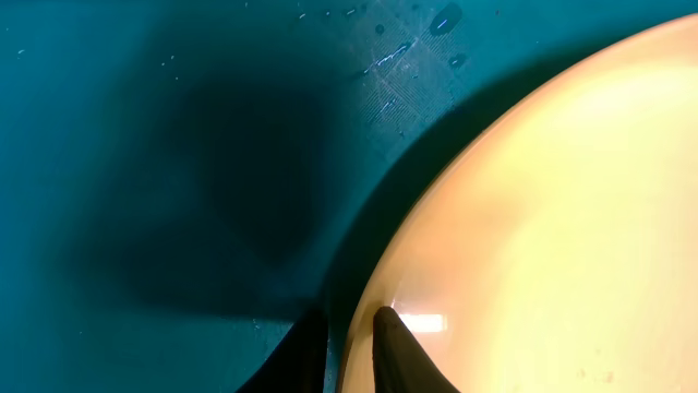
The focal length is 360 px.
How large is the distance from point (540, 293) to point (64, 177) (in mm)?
126

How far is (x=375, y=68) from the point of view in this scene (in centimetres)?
8.3

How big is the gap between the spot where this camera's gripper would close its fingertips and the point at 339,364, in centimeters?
1.1

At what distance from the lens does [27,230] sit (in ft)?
0.275

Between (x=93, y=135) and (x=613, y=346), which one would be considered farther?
(x=613, y=346)

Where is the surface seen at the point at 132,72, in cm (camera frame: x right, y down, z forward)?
(-4.8, -2.8, 7.7)

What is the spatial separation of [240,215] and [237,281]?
0.017m

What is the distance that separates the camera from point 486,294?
9.7 centimetres

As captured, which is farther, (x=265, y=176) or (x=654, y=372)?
(x=654, y=372)

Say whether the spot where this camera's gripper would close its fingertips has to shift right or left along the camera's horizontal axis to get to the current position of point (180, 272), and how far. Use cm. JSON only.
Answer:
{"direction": "left", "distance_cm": 4.2}

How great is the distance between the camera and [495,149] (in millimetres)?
87

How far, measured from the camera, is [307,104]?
3.27 inches

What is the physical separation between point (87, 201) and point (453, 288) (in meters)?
0.093

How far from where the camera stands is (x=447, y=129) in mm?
85

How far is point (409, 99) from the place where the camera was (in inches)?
3.36

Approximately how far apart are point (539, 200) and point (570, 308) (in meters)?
0.036

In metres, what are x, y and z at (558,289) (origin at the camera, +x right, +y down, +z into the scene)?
(0.059, 0.026, 0.101)

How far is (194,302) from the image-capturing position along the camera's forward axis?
3.59 inches

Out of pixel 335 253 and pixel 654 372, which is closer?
pixel 335 253

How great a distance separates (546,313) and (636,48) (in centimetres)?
7.3

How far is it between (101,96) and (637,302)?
154 mm

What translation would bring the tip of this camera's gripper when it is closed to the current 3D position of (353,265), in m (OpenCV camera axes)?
(0.002, -0.017, -0.005)

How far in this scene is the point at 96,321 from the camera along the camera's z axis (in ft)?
0.293

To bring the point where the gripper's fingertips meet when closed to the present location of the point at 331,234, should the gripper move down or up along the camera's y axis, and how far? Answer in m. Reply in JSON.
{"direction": "up", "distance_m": 0.025}

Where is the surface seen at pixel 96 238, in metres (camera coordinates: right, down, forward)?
(-0.061, 0.010, 0.084)
